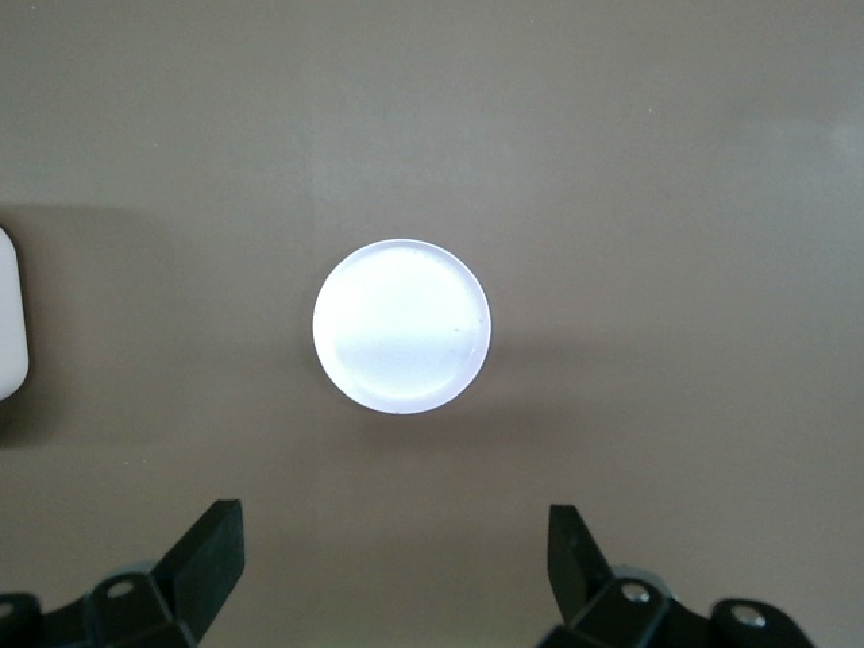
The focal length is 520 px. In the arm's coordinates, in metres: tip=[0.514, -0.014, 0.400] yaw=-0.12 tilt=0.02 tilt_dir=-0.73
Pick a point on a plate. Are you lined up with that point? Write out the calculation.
Plate: at (400, 320)
Going straight down, the gripper lands at: (414, 333)
Offset right in the image ≈ -0.016 m
Offset up in the image ≈ 0.014 m
Image right, in the arm's axes = (cos(yaw), sin(yaw)) = (cos(-0.12), sin(-0.12)) = (0.993, -0.120)
Image up, in the arm's axes = (-sin(yaw), cos(yaw)) = (0.120, 0.993)
Move = offset right × image right + offset up × image up = -0.016 × (0.993, -0.120) + 0.014 × (0.120, 0.993) = (-0.014, 0.016) m
New position = tip + move = (0.514, -0.014) + (-0.014, 0.016) = (0.500, 0.002) m
Length of the move = √((-0.014)² + 0.016²) = 0.021 m
Lined up (within 0.02 m)? 0.021 ≥ 0.02, so no
